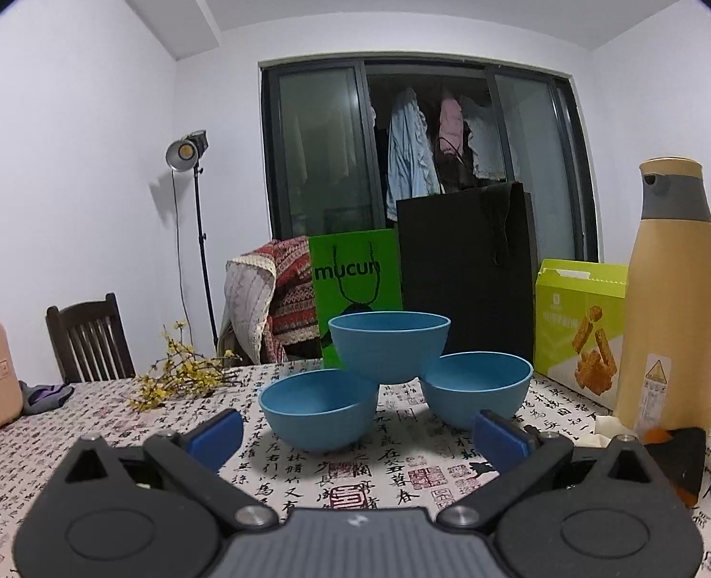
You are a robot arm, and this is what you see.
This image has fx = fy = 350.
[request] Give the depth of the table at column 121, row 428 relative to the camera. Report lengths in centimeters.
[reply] 49 cm
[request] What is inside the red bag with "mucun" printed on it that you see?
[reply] The bag with "mucun" on it is green, not red, and you can't see what is inside it.
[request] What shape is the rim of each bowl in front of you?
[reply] Round
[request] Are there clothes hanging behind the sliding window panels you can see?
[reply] Yes, several clothes are hanging behind the window.
